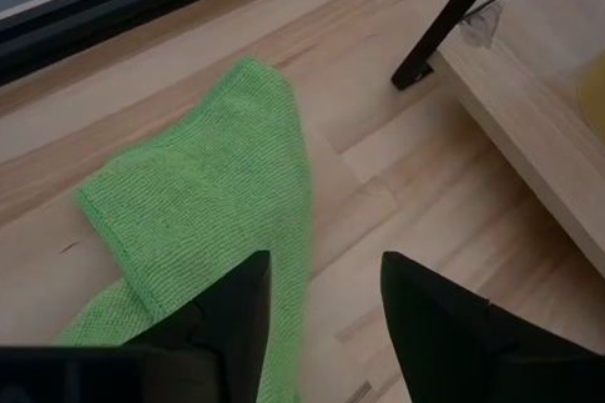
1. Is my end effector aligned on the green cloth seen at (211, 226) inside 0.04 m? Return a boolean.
False
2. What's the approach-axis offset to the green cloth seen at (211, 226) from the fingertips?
7.2 cm forward.
